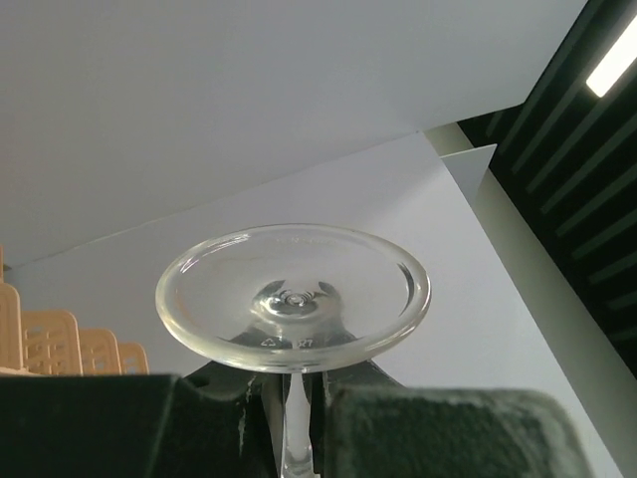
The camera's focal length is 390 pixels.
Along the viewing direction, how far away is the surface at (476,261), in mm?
768

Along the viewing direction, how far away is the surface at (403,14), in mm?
606

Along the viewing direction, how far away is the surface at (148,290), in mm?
751

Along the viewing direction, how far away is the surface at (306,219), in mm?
808

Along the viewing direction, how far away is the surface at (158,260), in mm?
777

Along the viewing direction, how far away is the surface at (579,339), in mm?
1988

